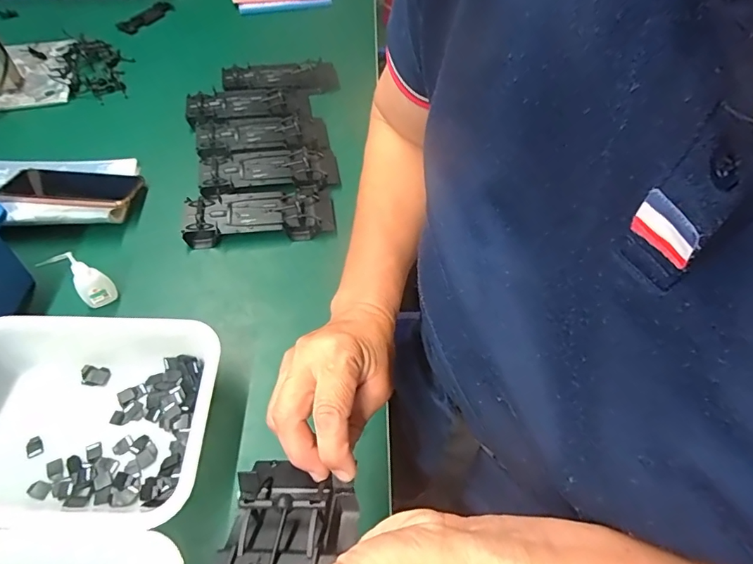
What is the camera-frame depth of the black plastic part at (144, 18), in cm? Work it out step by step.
Edge pixels: (120, 31), (171, 4)
Real size parallel to the image plane ~ 11.8 cm
Size in pixels = sqrt((171 - 120)**2 + (31 - 4)**2) = 58 px
Focal length ~ 450 px
Distance = focal length * real size / size in pixels = 450 * 11.8 / 58 = 91.6 cm
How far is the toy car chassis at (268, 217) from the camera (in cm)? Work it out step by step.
Edge pixels: (183, 223), (333, 211)
Real size parallel to the image plane ~ 20.1 cm
Size in pixels = sqrt((333 - 183)**2 + (223 - 211)**2) = 150 px
Distance = focal length * real size / size in pixels = 450 * 20.1 / 150 = 60.3 cm
